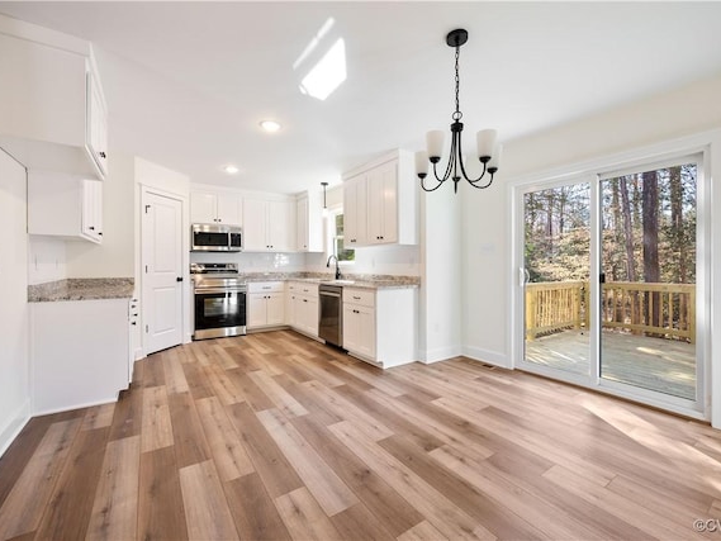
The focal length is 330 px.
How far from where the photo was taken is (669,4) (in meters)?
1.65

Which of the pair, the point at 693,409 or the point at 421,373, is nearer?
the point at 693,409

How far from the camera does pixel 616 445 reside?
203 cm

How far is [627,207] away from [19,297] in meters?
4.83

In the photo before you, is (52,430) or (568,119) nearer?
(52,430)

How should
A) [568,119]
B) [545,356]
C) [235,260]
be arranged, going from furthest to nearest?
[235,260], [545,356], [568,119]

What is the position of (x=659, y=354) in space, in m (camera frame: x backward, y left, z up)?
(-2.76, -2.59, -0.72)

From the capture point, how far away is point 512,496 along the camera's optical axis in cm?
160

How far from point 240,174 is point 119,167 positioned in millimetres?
1385

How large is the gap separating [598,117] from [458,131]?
1.75m

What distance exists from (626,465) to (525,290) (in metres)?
1.96

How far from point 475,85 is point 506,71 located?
228 mm

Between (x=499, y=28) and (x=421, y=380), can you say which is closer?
(x=499, y=28)

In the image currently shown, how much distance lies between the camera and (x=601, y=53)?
2.02 meters

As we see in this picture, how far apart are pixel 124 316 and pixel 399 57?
294 cm

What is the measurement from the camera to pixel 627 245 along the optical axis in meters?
2.80

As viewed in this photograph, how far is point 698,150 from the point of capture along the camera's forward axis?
234cm

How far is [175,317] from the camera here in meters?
4.52

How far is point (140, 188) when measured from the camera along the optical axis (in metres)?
4.00

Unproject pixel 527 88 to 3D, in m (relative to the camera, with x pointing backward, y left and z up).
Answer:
(-2.42, -1.26, 1.37)

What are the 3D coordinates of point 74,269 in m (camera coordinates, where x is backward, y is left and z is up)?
(-3.62, 3.11, 0.01)

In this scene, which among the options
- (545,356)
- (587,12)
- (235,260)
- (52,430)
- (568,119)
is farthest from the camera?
(235,260)

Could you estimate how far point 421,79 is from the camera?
2308 mm
